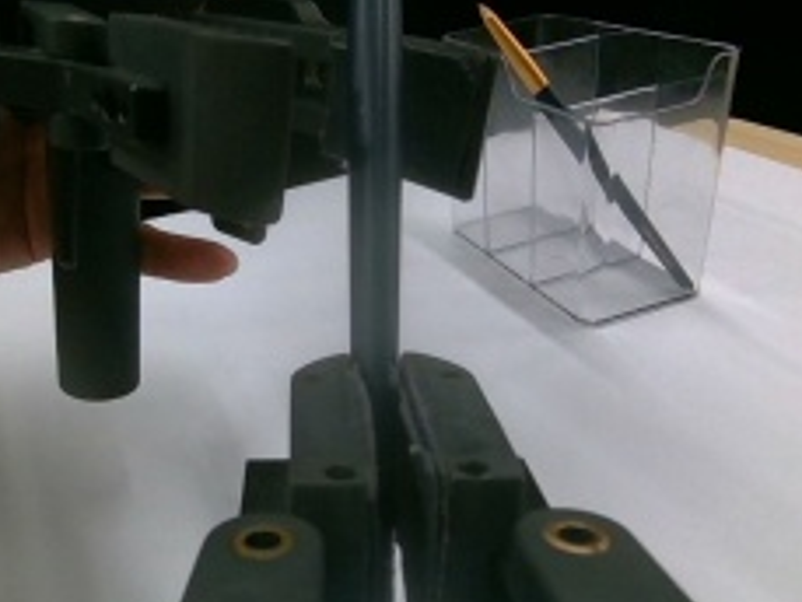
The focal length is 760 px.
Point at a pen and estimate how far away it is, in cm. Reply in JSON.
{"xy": [527, 68], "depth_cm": 29.4}
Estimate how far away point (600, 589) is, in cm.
6.2
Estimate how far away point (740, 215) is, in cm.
37.8
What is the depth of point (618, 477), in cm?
24.0
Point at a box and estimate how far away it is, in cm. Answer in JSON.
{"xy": [586, 211], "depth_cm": 29.5}
